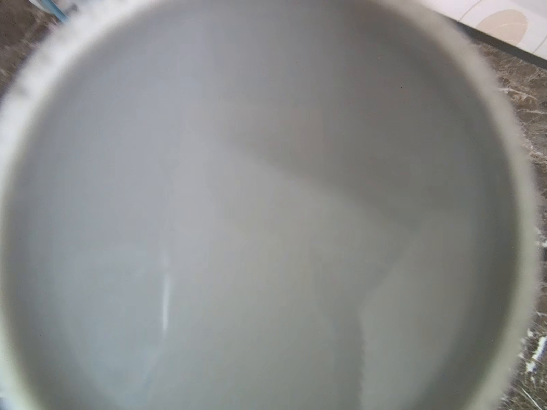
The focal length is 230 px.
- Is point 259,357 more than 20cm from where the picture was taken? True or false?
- False
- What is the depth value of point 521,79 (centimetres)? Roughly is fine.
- 28cm
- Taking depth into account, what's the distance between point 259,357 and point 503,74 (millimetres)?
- 404mm
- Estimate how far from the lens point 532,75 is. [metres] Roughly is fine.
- 0.28m
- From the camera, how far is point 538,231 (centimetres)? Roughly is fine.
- 25cm
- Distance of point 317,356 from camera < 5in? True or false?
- True
